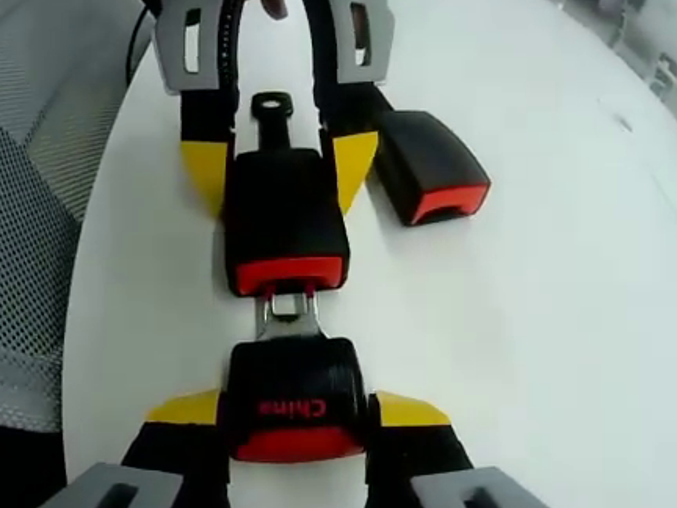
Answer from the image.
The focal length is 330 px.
the surface at (448, 242) camera depth: 18.0 cm
distance from camera to the surface at (328, 392): 11.0 cm
deeper of the surface at (126, 254) and the surface at (107, 176): the surface at (107, 176)
the surface at (80, 283) camera range: 13.3 cm
farther item, the surface at (539, 162) vs the surface at (375, 135): the surface at (539, 162)
